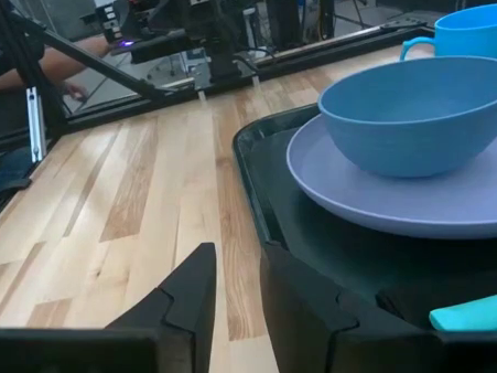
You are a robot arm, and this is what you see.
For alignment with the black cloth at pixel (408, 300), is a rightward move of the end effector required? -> Yes
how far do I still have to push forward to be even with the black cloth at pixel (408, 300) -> Roughly 3.6 inches
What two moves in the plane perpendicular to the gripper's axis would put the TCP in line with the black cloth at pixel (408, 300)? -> 4.7 inches right; 3.4 inches down
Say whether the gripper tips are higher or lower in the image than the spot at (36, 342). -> Higher
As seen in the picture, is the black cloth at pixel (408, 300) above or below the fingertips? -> Below
